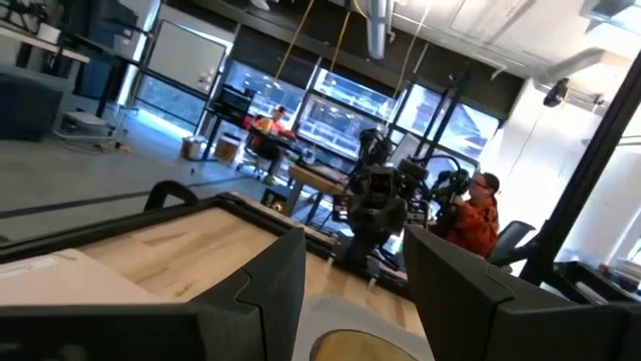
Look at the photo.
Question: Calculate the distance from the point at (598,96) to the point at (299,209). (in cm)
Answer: 444

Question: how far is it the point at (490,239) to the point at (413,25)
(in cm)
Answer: 353

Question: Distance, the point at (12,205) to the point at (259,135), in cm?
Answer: 333

